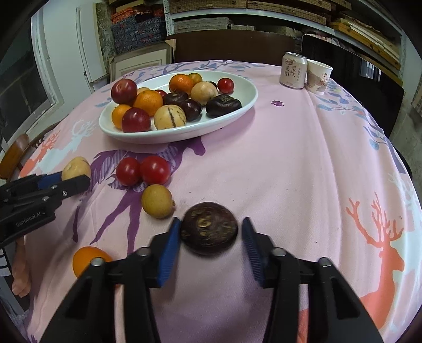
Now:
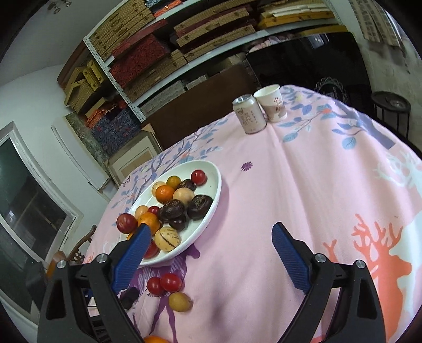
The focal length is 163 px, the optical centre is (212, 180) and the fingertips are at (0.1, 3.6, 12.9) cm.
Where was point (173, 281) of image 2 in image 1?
[161, 169]
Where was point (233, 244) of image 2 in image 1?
[251, 156]
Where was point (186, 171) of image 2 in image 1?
[212, 76]
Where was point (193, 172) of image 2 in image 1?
[222, 79]
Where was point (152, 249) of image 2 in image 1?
[143, 125]
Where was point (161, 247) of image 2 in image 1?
[159, 125]
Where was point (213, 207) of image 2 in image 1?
[239, 113]
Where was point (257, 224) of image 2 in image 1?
[283, 150]
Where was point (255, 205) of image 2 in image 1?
[283, 135]
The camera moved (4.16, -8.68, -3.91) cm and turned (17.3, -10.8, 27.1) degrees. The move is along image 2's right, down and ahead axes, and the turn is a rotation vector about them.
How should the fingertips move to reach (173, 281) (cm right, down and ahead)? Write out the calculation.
In image 1: (161, 169)
Lens distortion: too large to triangulate
Depth ≈ 18.0 cm
Right of the camera ≈ -5.1 cm
Down from the camera ≈ 13.3 cm
Offset = (right, down, depth) - fingertips = (-5.1, 13.3, 18.0) - (0.1, 3.6, 12.9) = (-5.2, 9.7, 5.1) cm
Between the fingers? no
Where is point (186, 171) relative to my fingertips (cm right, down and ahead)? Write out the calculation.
In image 1: (212, 76)
Lens distortion: too large to triangulate
Depth ≈ 38.0 cm
Right of the camera = (x - centre x) × depth / focal length = (186 - 212) × 38.0 / 163 = -6.1 cm
Down from the camera = (y - centre y) × depth / focal length = (171 - 180) × 38.0 / 163 = -2.1 cm
Offset = (right, down, depth) - fingertips = (-6.1, -2.1, 38.0) - (0.1, 3.6, 12.9) = (-6.2, -5.7, 25.1) cm
Between the fingers? no
